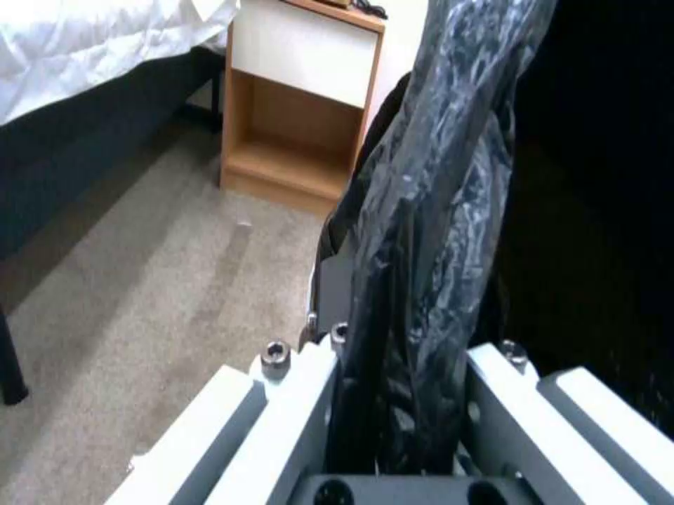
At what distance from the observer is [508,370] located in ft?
0.260

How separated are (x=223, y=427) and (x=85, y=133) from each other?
0.563 metres

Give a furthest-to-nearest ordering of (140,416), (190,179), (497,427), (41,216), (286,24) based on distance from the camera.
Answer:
(190,179) > (286,24) > (140,416) > (41,216) > (497,427)

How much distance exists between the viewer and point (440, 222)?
0.244 ft

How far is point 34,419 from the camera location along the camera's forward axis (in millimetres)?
471

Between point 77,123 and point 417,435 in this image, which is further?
point 77,123

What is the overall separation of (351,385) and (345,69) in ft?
2.842

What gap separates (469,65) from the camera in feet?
0.242

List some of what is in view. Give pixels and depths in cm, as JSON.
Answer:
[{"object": "black liner", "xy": [422, 245], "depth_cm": 7.4}]

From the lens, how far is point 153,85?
67.3 cm

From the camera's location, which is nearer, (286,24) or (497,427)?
(497,427)

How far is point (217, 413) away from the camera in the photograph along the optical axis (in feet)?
0.234

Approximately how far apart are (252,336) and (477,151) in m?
0.638

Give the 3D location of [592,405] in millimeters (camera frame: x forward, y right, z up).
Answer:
(71, 53, -24)

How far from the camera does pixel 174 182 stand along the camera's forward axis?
990mm

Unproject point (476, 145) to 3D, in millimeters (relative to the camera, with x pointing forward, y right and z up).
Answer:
(75, 31, 18)

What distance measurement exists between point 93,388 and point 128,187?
1.719ft

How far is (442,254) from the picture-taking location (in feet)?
0.250
